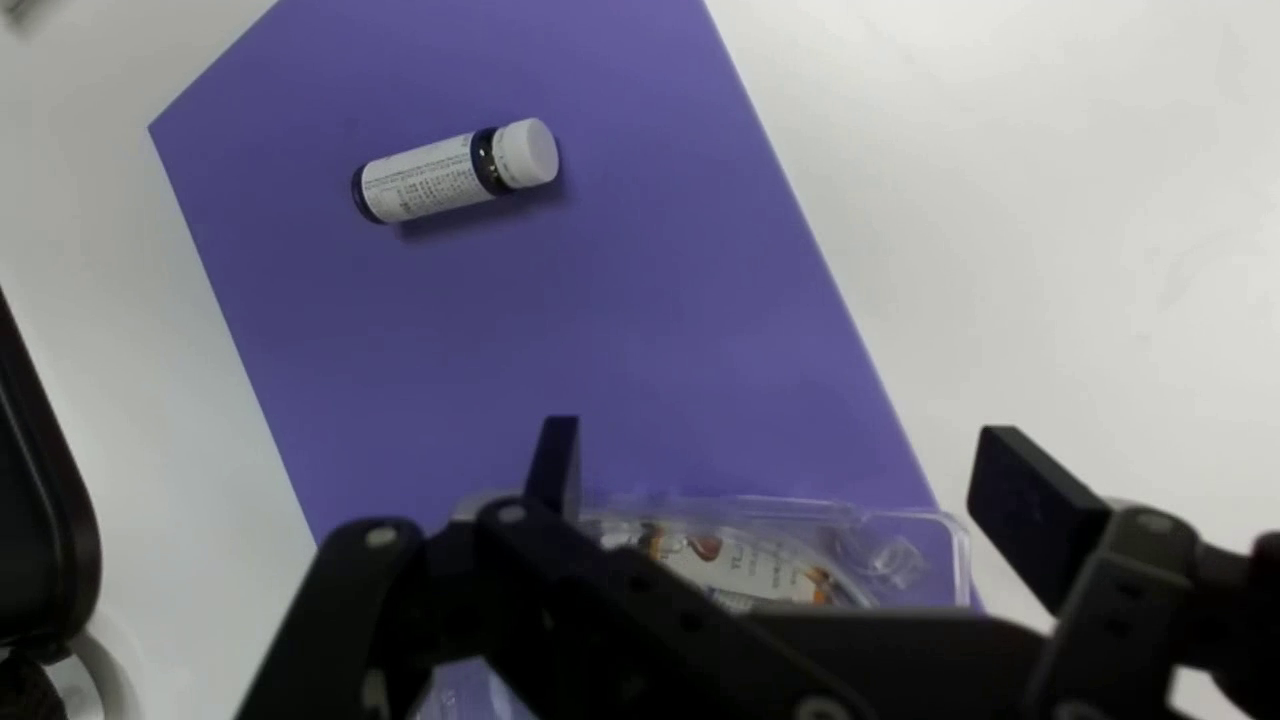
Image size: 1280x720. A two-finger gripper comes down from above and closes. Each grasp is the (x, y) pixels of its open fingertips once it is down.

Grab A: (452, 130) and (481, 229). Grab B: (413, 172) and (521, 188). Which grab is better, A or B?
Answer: A

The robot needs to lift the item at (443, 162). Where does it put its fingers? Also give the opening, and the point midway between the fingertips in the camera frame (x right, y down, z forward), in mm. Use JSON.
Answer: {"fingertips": [[456, 119], [477, 237]], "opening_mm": 45, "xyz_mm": [-67, -70, 278]}

